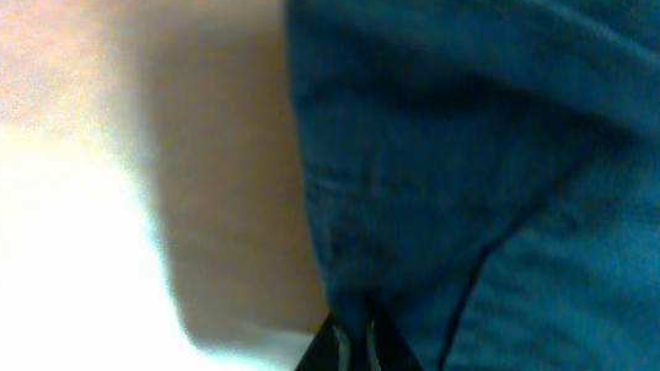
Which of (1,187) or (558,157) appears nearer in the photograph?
(1,187)

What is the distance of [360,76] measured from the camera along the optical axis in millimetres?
91

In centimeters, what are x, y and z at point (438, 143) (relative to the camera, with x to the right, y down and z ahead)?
(2.7, -1.1, 9.8)

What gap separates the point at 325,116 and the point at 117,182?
46mm

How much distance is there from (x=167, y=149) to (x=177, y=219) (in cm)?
1.5

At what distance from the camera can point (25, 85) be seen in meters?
0.079

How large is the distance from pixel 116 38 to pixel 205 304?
58 mm

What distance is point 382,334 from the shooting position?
7.7cm

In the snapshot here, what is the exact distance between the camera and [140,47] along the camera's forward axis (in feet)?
0.257

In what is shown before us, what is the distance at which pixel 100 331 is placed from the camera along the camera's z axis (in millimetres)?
94

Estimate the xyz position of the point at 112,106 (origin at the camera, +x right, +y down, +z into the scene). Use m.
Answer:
(-0.042, -0.015, 0.081)

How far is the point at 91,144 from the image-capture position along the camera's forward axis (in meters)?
0.083

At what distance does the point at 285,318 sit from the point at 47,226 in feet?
0.178

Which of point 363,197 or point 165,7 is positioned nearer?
point 165,7

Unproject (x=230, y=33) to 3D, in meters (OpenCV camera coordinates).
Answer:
(-0.019, -0.029, 0.079)

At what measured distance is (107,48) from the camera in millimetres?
78

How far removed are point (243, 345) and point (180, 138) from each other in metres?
0.051

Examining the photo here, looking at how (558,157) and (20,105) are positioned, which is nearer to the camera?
(20,105)

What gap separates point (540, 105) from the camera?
0.325 ft

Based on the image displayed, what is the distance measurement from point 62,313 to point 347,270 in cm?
6.4

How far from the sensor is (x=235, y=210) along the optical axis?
8.8 cm
